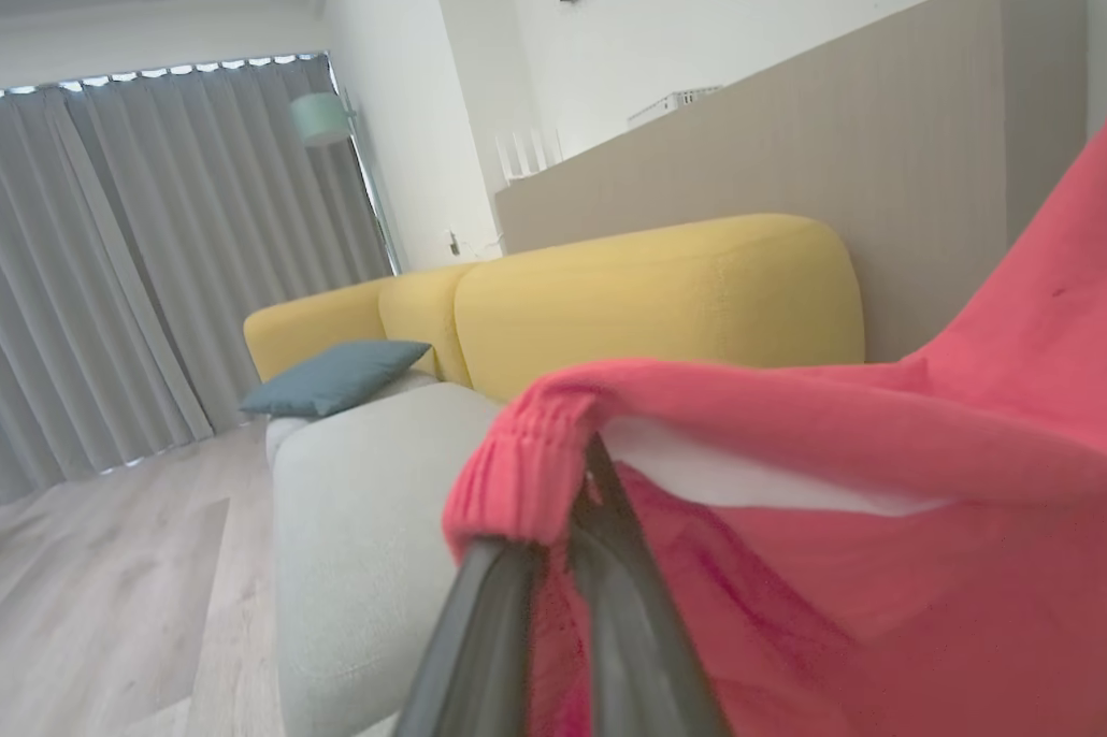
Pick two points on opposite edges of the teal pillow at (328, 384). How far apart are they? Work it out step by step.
Real span ≈ 49.7 cm
Edges: (270, 414), (411, 342)
Span in the image = √((411 − 270)² + (414 − 342)²) = 158 px
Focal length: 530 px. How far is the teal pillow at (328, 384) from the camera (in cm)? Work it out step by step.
Distance from the camera = focal length × real span ÷ span in the image = 530 × 49.7 ÷ 158 = 166.7 cm
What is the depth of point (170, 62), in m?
2.869
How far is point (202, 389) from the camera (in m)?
3.231
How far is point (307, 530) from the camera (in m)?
0.850
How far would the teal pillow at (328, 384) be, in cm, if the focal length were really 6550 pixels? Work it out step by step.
Distance from the camera = focal length × real span ÷ span in the image = 6550 × 49.7 ÷ 158 = 2060.3 cm
